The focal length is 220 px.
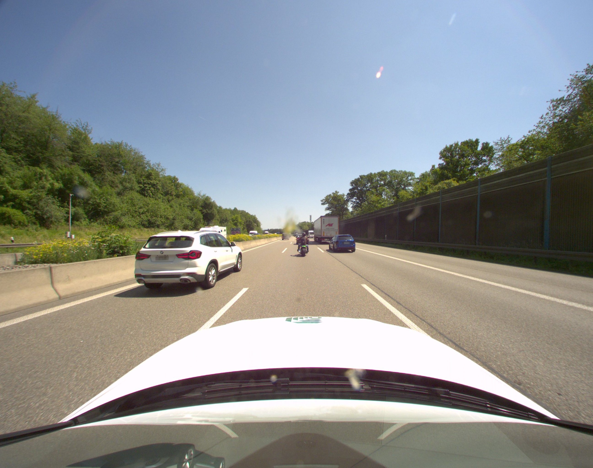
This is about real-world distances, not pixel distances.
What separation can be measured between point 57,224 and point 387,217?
42.9 metres

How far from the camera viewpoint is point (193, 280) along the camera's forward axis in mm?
5414

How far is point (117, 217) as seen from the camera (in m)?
36.7

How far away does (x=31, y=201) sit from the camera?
2716 cm

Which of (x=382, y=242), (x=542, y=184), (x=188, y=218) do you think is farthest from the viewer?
(x=188, y=218)

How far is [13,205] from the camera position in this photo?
25.9 metres

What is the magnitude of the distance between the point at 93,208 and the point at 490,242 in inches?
2036

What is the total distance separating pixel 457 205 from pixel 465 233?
2226 mm

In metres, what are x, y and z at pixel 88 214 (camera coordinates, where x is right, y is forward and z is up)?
(-35.63, 37.27, 3.02)

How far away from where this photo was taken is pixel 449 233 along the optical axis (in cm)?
1746

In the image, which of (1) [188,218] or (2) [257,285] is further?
(1) [188,218]

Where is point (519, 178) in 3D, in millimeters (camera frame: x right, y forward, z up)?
(11795, 11962, 2885)

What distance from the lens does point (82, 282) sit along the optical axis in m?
6.07

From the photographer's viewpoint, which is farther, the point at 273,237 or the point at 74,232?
the point at 273,237

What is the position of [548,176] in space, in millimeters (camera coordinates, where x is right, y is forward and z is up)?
(11768, 10521, 2632)

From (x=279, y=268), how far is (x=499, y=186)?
1379cm

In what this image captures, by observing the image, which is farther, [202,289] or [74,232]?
[74,232]

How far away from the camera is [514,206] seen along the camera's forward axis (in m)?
12.1

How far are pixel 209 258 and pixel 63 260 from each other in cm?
496

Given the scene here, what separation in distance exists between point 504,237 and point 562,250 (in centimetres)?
293

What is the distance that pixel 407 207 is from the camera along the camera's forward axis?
80.2 feet

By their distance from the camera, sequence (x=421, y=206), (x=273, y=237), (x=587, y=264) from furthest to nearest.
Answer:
(x=273, y=237) > (x=421, y=206) > (x=587, y=264)

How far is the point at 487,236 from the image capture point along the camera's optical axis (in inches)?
544
